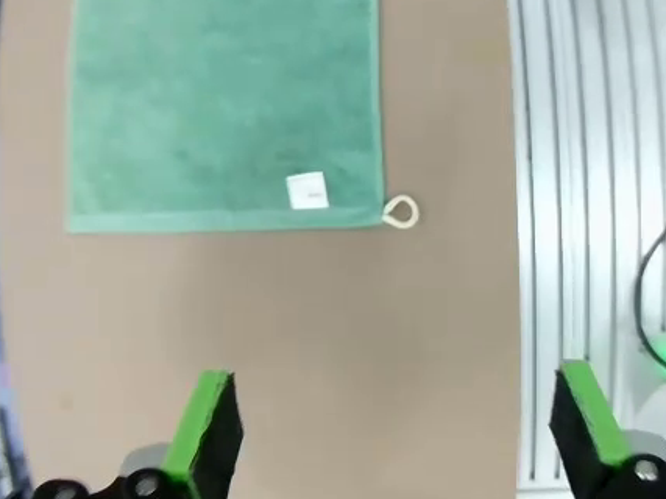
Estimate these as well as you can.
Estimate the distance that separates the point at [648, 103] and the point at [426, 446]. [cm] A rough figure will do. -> 43 cm
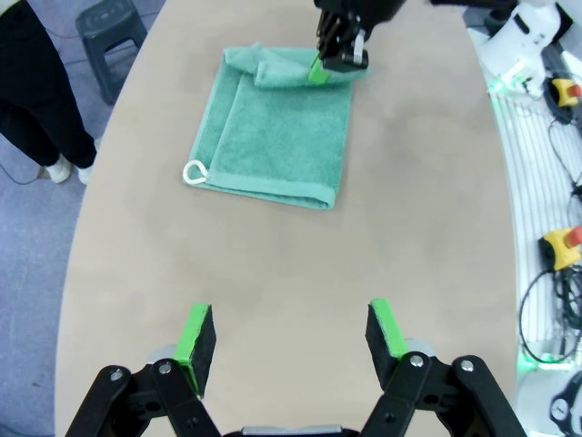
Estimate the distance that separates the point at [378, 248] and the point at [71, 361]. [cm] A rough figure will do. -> 40 cm
